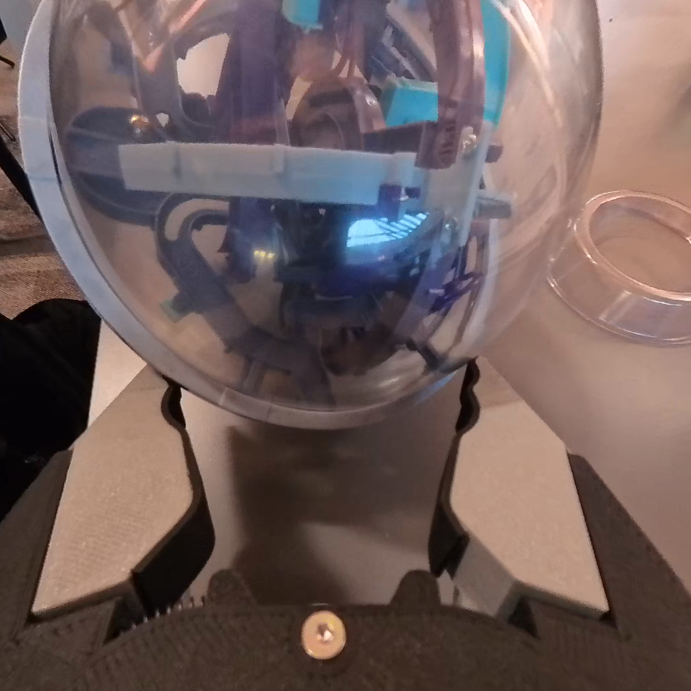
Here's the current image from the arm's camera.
Tell me the distance from the camera to point 634,147. Round it. Roughly 12 inches.
Tell me the distance from the camera to point 633,227. Round it. Roughly 10 inches.
Tell me the distance from the camera to point 287,401. Round it. Roughly 4 inches.
Tell me the distance from the camera to point 505,246. Round it. Roughly 4 inches.
